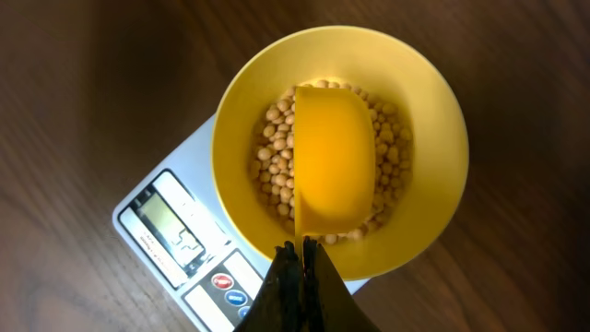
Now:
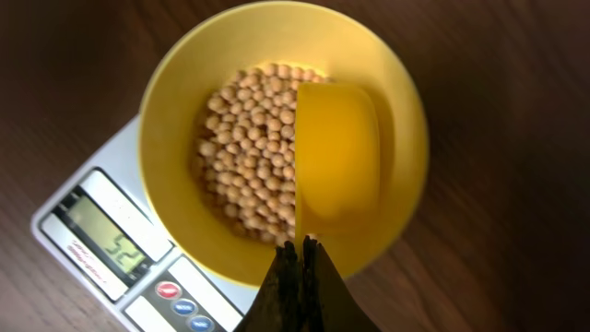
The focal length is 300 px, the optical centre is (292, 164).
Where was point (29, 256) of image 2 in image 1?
[108, 244]
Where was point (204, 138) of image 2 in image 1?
[261, 145]
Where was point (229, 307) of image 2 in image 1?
hidden
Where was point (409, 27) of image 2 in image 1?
[452, 43]
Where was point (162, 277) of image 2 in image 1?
[218, 269]
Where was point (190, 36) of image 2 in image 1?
[257, 57]
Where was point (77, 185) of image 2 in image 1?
[150, 184]
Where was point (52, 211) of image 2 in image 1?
[128, 205]
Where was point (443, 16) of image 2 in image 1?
[487, 32]
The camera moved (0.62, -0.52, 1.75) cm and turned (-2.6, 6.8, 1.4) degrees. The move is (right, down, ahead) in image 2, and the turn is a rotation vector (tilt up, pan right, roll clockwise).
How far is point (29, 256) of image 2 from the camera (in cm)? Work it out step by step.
In image 1: (108, 244)
Lens distortion: small
Without the rotation = (108, 244) rotated by (2.6, -6.8, -1.4) degrees = (60, 241)
Disparity in x = 60 - 29 = 31 px
Pixels from centre = 60 - 292 = -232 px
Depth = (focal length · move right - pixels from centre · move ahead) / disparity = (300 · 0.62 - (-232) · 1.75) / 31 = (186 - (-406)) / 31 = 592 / 31 = 19.1 cm
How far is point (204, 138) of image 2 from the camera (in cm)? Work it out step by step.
In image 1: (261, 145)
Lens distortion: small
Without the rotation = (261, 145) rotated by (2.6, -6.8, -1.4) degrees = (224, 132)
Disparity in x = 224 - 204 = 20 px
Pixels from centre = 224 - 292 = -68 px
Depth = (focal length · move right - pixels from centre · move ahead) / disparity = (300 · 0.62 - (-68) · 1.75) / 20 = (186 - (-119)) / 20 = 305 / 20 = 15.2 cm
